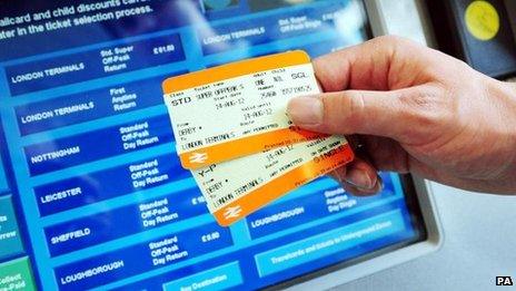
(1) Between the train ticket @ (238,107) and the orange ticket @ (267,176), how far is it? (in cm)
Solution: 4.2 centimeters
(2) What is the true length of the train ticket @ (238,107), not its size in pixels? (in cm)
Solution: 8.4 centimeters
